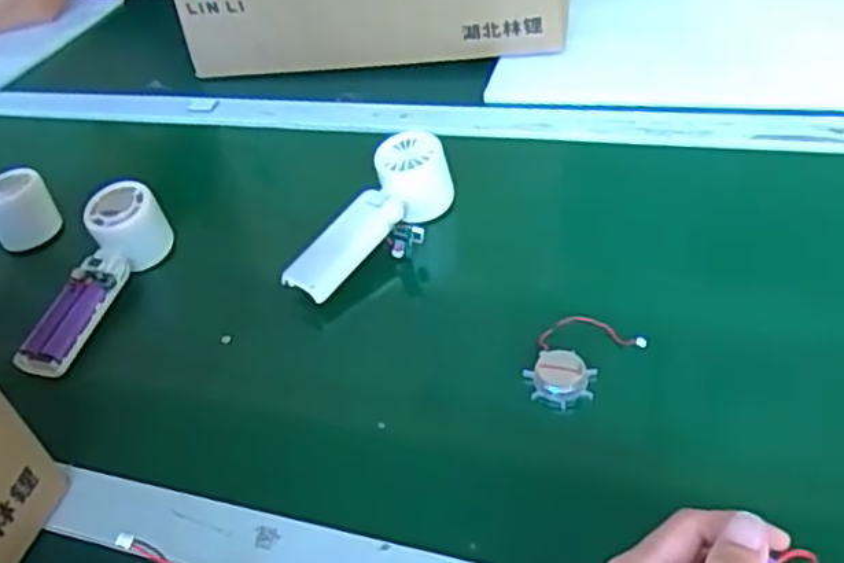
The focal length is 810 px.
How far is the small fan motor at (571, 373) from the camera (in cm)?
51.6
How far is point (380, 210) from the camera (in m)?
0.609
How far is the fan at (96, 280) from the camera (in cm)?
63.5
